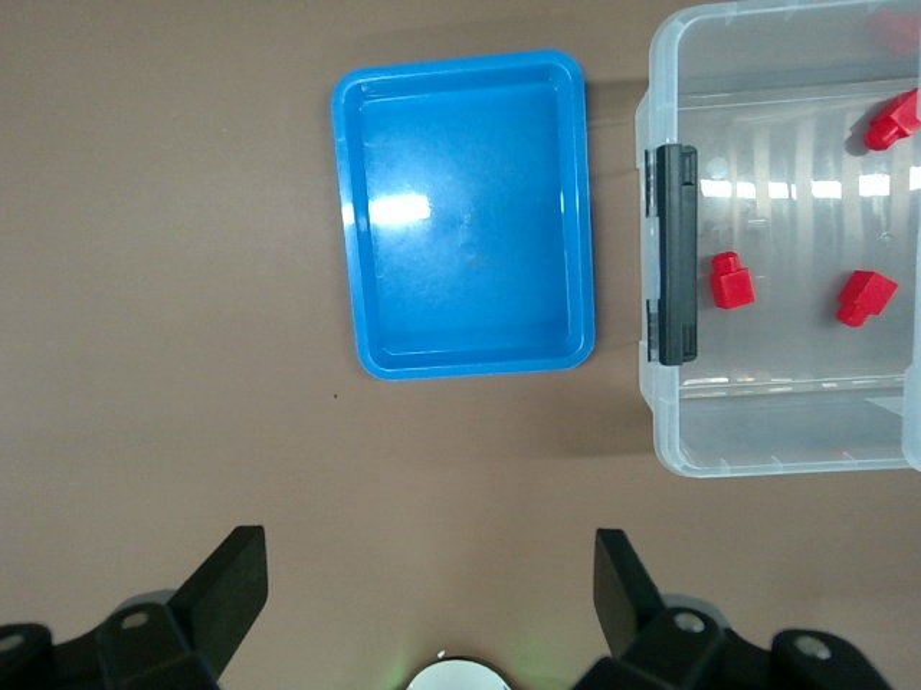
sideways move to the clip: 18 cm right.
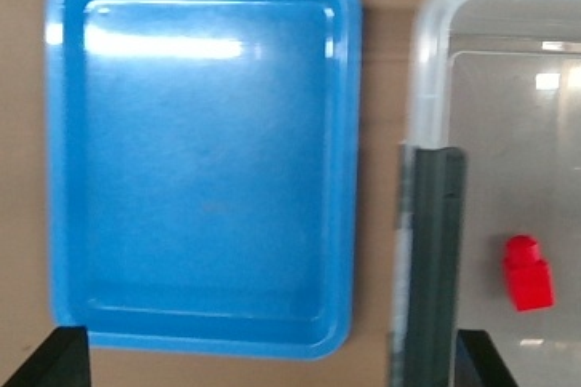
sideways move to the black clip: 8 cm right.
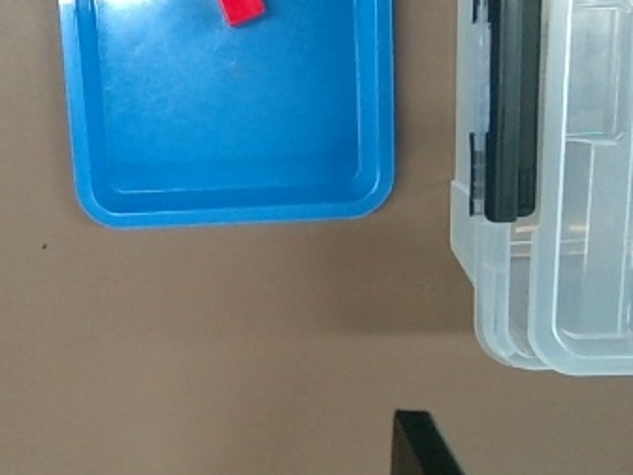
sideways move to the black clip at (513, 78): 19 cm right.
